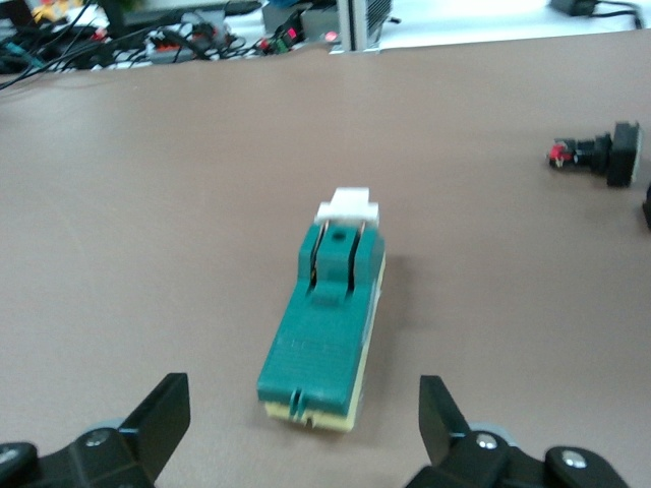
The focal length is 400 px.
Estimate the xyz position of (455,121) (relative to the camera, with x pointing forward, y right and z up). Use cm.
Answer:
(42.9, 13.8, 13.9)

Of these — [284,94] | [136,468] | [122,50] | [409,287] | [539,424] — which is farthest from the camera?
[122,50]

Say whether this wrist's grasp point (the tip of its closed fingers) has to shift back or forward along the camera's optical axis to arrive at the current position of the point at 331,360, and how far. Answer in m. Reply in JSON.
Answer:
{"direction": "forward", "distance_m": 0.023}

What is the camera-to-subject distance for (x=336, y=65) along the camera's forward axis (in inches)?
24.51

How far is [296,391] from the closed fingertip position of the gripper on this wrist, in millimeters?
15

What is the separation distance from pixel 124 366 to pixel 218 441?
0.270 ft

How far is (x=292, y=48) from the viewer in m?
0.732

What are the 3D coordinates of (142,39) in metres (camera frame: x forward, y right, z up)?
(0.831, -0.395, 0.446)

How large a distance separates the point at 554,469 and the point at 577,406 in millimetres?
117

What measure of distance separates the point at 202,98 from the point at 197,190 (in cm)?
26.2

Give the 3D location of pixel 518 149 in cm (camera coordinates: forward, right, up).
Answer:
(37.0, 17.9, 9.3)

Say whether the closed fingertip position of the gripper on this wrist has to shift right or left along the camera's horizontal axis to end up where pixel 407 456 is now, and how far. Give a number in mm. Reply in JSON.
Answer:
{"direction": "right", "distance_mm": 46}

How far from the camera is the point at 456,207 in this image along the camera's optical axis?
1.033ft

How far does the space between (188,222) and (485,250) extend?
24.1 cm

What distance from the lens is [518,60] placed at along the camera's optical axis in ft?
1.812

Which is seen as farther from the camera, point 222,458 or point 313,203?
point 313,203

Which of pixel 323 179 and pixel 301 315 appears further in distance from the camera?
pixel 323 179

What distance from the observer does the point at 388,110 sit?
472mm

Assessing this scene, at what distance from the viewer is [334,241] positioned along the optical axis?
0.225m

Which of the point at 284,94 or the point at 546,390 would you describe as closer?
the point at 546,390

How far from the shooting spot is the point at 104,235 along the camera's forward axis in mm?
340

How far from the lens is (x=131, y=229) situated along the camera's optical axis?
342mm

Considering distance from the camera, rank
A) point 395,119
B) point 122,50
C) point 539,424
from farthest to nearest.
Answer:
point 122,50
point 395,119
point 539,424

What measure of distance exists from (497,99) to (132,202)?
0.418 meters

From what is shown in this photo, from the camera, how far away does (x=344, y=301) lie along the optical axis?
0.698ft

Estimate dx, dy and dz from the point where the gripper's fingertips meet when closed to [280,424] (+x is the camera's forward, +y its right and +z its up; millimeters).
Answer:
(33, -14, -26)

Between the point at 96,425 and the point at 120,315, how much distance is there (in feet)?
0.257
